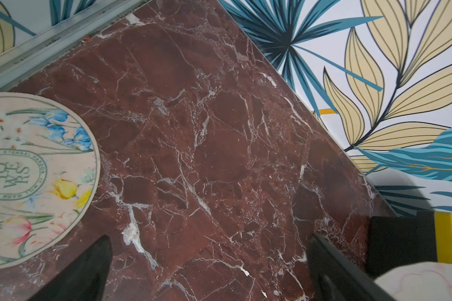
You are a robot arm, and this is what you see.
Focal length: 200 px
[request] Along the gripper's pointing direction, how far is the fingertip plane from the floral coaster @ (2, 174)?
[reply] 11 centimetres from the fingertips.
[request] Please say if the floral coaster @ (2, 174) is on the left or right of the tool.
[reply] Looks like left.
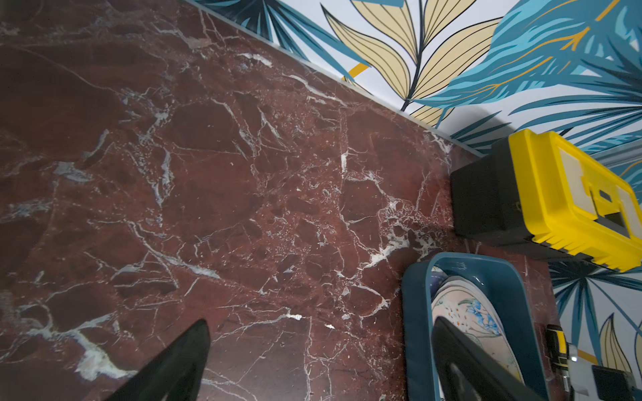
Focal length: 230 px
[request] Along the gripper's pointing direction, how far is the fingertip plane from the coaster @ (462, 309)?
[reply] 20 centimetres from the fingertips.
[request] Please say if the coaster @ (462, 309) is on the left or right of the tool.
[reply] Looks like right.
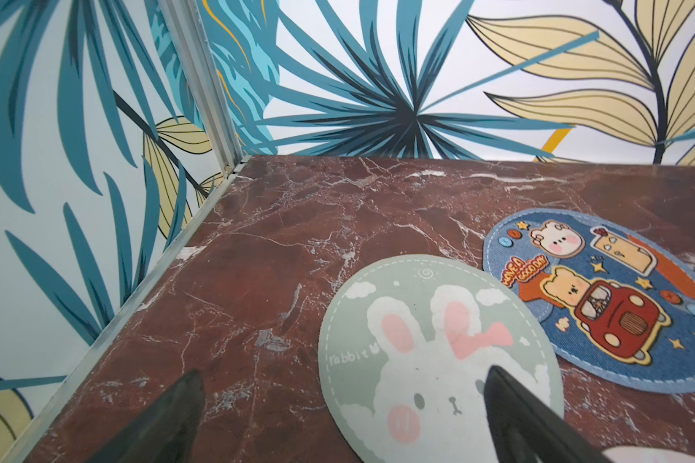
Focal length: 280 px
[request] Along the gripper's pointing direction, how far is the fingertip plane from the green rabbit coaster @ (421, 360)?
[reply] 9 centimetres from the fingertips.
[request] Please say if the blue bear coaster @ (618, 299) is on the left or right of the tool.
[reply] Looks like right.
